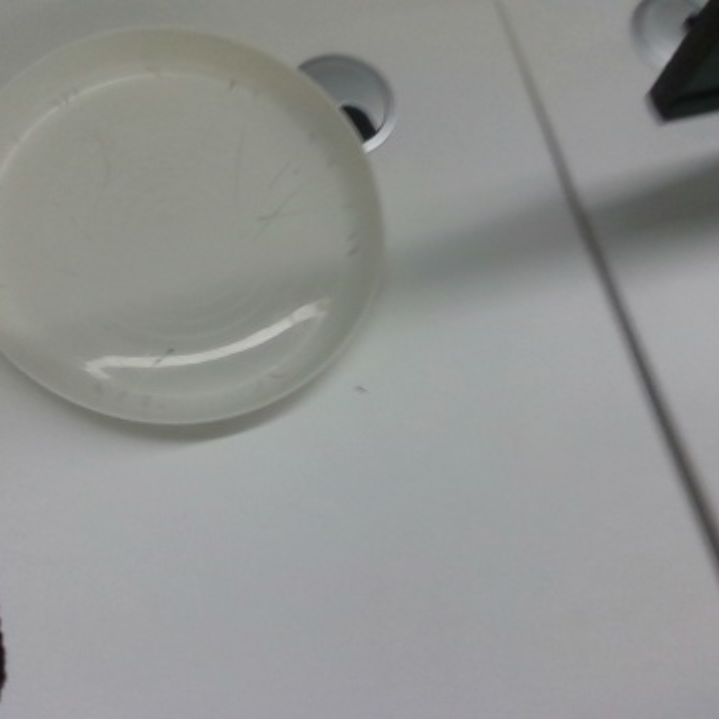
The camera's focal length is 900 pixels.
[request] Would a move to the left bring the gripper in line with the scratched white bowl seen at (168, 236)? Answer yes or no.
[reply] yes
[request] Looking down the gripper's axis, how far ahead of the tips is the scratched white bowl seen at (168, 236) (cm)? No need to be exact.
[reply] 30 cm
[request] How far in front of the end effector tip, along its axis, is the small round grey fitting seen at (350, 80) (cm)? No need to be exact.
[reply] 37 cm
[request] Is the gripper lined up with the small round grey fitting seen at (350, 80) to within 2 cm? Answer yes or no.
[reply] no
